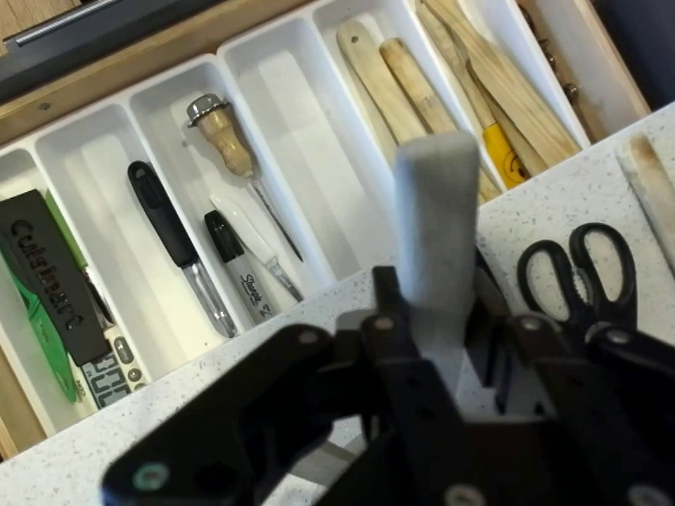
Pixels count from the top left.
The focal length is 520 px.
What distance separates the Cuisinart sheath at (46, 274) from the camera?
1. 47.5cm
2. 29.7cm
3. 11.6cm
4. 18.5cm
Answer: 1.
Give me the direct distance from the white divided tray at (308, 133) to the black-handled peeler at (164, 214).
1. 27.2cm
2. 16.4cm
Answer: 2.
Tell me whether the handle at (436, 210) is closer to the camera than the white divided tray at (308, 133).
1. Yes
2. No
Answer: 1.
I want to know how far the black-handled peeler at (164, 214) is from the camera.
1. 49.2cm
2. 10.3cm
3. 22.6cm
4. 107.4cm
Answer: 1.
